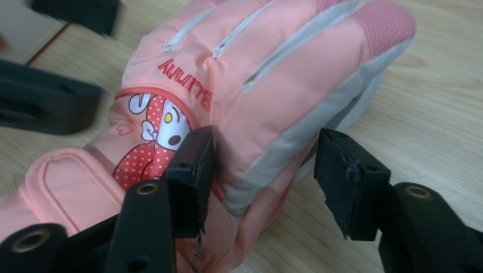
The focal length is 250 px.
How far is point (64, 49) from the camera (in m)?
0.226
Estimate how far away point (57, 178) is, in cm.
8.2
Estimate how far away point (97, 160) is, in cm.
8.6
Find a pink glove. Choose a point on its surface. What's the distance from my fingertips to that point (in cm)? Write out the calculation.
Where the fingertips would meet: pixel (260, 150), depth ≈ 11.2 cm
Pink glove: pixel (262, 68), depth ≈ 8.4 cm
Forward = object depth − fingertip depth = 8.4 − 11.2 = -2.8 cm
Right of the fingertips ≈ -0.2 cm
Down from the fingertips ≈ -2.9 cm
Total distance = √(forward² + right² + down²) = √((-2.8)² + (-0.2)² + (-2.9)²) = 4.0 cm
